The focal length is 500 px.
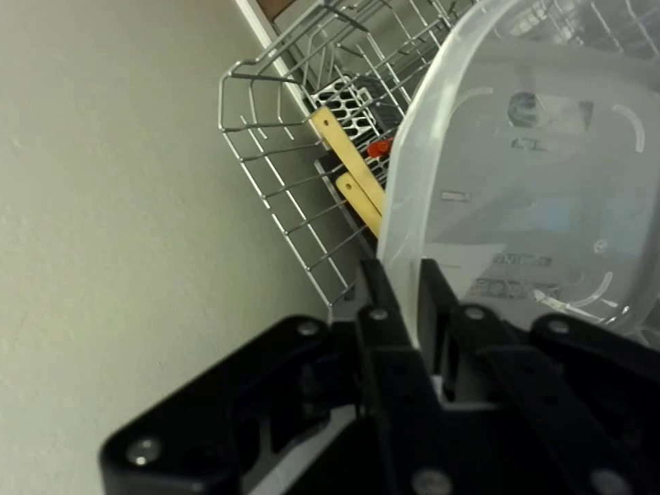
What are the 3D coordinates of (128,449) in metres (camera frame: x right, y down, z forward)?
(-0.033, 0.034, 0.082)

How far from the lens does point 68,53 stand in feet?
1.81

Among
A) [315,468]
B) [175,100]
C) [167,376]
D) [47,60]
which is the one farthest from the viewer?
[175,100]

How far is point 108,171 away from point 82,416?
25.6 centimetres

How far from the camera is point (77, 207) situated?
0.46 meters

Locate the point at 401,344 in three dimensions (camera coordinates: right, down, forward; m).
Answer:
(0.016, 0.022, 0.116)

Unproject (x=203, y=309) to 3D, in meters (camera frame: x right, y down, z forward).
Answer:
(-0.133, 0.065, 0.527)

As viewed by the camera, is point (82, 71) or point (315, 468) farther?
point (82, 71)

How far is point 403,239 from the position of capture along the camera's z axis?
0.558 feet

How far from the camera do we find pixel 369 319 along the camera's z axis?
12.7 centimetres

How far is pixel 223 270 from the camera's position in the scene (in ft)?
1.91

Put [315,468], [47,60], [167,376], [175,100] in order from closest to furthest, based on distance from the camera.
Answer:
[315,468]
[167,376]
[47,60]
[175,100]

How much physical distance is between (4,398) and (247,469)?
1.031 ft

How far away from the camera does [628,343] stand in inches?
4.65

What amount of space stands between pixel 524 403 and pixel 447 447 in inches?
0.87

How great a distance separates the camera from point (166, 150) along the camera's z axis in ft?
2.00

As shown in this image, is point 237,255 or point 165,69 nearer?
point 237,255

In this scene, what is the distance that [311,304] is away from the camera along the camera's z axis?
69.7 cm

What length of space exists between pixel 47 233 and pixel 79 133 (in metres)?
0.14

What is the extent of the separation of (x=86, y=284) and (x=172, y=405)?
377 millimetres

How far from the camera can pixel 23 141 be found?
0.45 m

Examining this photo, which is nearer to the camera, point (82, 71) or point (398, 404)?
point (398, 404)

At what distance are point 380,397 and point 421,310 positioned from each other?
75 mm
